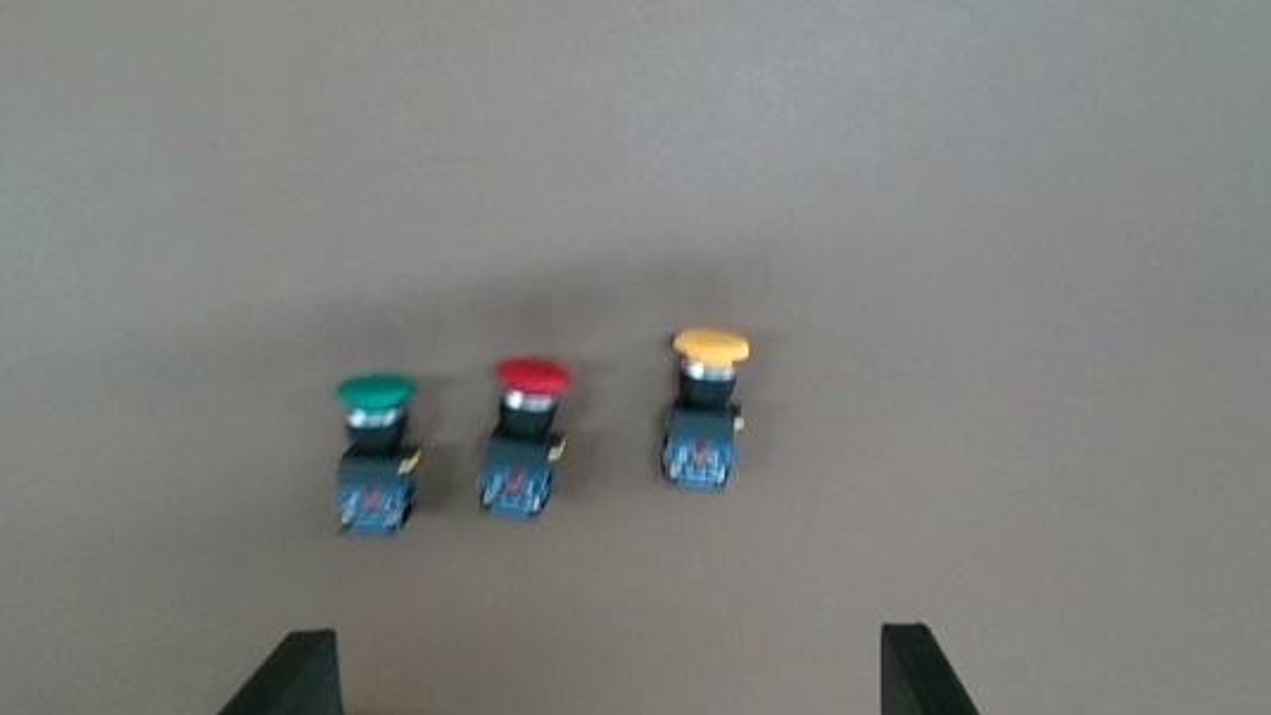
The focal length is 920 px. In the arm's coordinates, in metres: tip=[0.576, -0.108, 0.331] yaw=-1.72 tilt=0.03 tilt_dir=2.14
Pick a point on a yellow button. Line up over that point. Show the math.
Yellow button: pixel (709, 345)
Spot straight below the gripper: (656, 337)
Error right in the picture ~ 0.027 m
Error up in the picture ~ -0.001 m
Picture right, in the arm's axes = (cos(yaw), sin(yaw)) = (cos(-1.72), sin(-1.72)) = (-0.149, -0.989)
Picture up, in the arm's axes = (-sin(yaw), cos(yaw)) = (0.989, -0.149)
Move = error right * picture right + error up * picture up = 0.027 * (-0.149, -0.989) + (-0.001) * (0.989, -0.149) = (-0.005, -0.027) m
Target = tip + move = (0.576, -0.108) + (-0.005, -0.027) = (0.571, -0.135) m
Distance to move = sqrt((-0.005)**2 + (-0.027)**2) = 0.027 m
Lined up to begin with (within 0.02 m)? 0.027 >= 0.02, so no
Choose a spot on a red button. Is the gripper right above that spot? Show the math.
Red button: pixel (535, 376)
Spot straight below the gripper: (656, 337)
Error right in the picture ~ -0.062 m
Error up in the picture ~ -0.015 m
Picture right, in the arm's axes = (cos(yaw), sin(yaw)) = (cos(-1.72), sin(-1.72)) = (-0.149, -0.989)
Picture up, in the arm's axes = (-sin(yaw), cos(yaw)) = (0.989, -0.149)
Move = error right * picture right + error up * picture up = -0.062 * (-0.149, -0.989) + (-0.015) * (0.989, -0.149) = (-0.006, 0.064) m
Target = tip + move = (0.576, -0.108) + (-0.006, 0.064) = (0.570, -0.044) m
Distance to move = sqrt((-0.006)**2 + 0.064**2) = 0.064 m
Lined up (within 0.02 m)? 0.064 >= 0.02, so no
